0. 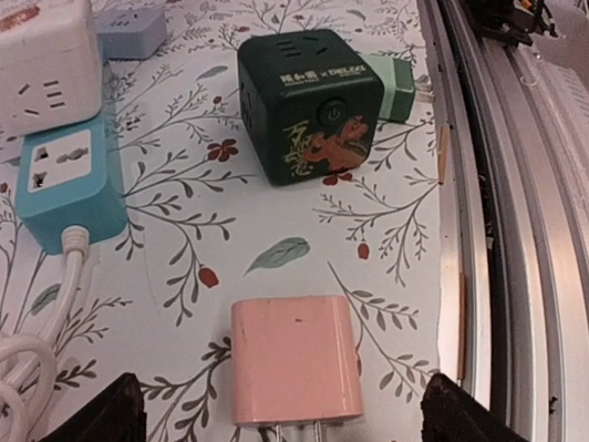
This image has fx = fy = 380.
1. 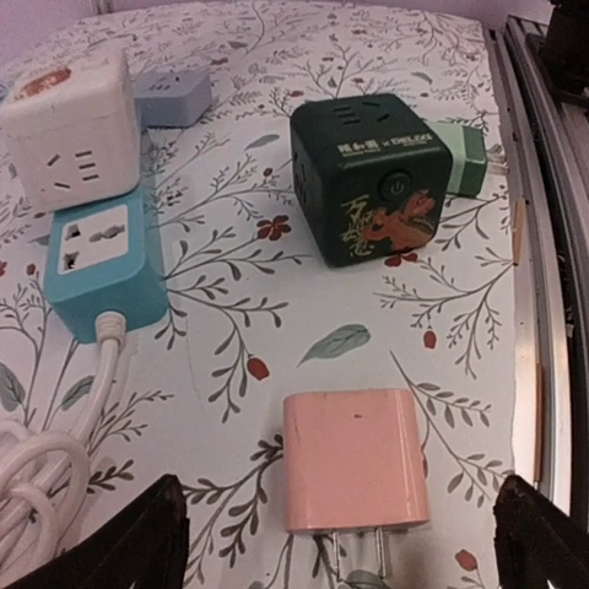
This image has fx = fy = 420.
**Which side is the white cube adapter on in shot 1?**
left

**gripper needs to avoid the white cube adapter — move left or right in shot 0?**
right

